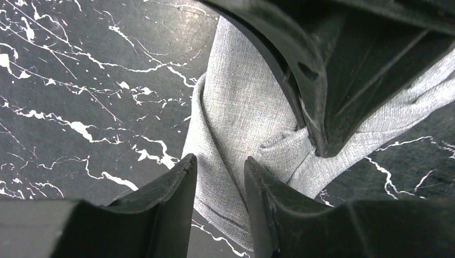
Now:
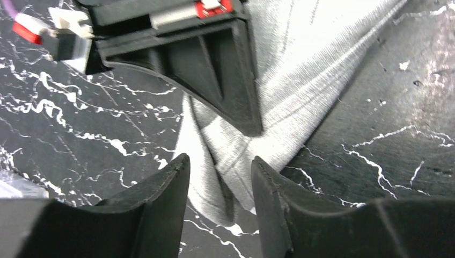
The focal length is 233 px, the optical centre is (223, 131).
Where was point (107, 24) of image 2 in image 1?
out of view
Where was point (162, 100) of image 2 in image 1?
[142, 80]
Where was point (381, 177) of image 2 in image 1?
[388, 182]
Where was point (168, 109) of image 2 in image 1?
[150, 91]
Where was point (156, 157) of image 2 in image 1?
[135, 146]
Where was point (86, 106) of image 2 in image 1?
[27, 75]
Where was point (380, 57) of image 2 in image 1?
hidden
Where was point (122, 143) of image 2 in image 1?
[86, 127]
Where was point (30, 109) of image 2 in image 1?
out of view
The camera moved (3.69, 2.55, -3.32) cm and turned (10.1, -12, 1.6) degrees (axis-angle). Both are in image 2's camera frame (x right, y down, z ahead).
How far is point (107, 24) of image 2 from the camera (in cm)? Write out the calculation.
Match in image 1: out of view, so can't triangulate
Depth ≈ 13.8 cm
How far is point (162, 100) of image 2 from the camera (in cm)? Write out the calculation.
Match in image 1: (142, 80)
Lens distortion: small
With the camera's turn undone = (142, 80) rotated by (-10.1, 12, -1.6) degrees = (194, 125)
Disparity in x = 194 − 162 = 32 px
Pixels from centre = 194 − 223 = -29 px
Depth = (focal length × move right − pixels from centre × move ahead) ÷ disparity = (233 × 3.69 − (-29) × (-3.32)) ÷ 32 = (859.77 − 96.28) ÷ 32 = 763.49 ÷ 32 = 23.9 cm
